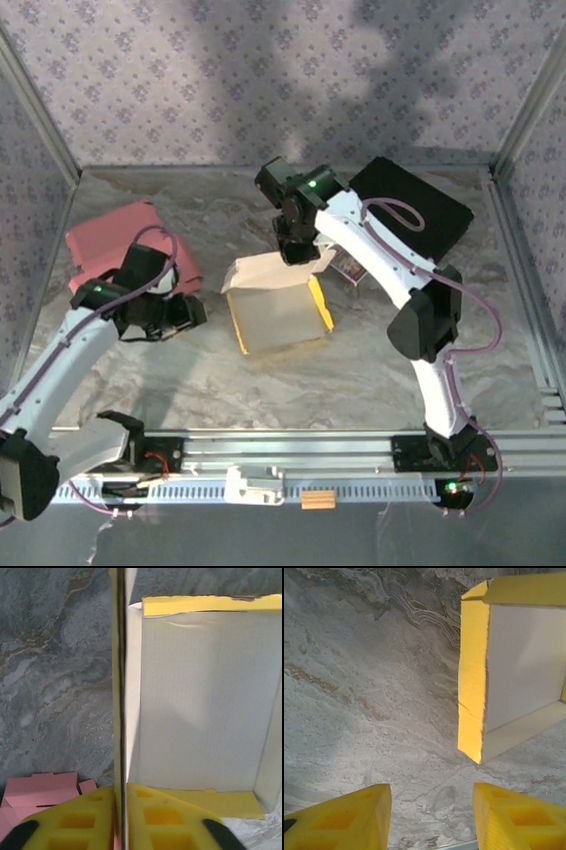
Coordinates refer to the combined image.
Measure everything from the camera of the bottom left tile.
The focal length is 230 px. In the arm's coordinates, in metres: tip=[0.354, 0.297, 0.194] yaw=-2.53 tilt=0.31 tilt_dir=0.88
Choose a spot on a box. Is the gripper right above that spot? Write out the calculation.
Box: pixel (205, 697)
Where the gripper would land: (167, 664)
Gap right in the picture ≈ 0.041 m
Gap up in the picture ≈ -0.034 m
Picture right, in the arm's axes = (cos(yaw), sin(yaw)) = (cos(-2.53), sin(-2.53)) = (-0.819, -0.574)
Picture up, in the arm's axes = (-sin(yaw), cos(yaw)) = (0.574, -0.819)
Move = gap right × picture right + gap up × picture up = 0.041 × (-0.819, -0.574) + (-0.034) × (0.574, -0.819) = (-0.053, 0.004) m
Target = tip + move = (0.354, 0.297) + (-0.053, 0.004) = (0.301, 0.301) m
Length of the move = √((-0.053)² + 0.004²) = 0.053 m
Lined up (within 0.02 m)? 0.053 ≥ 0.02, so no
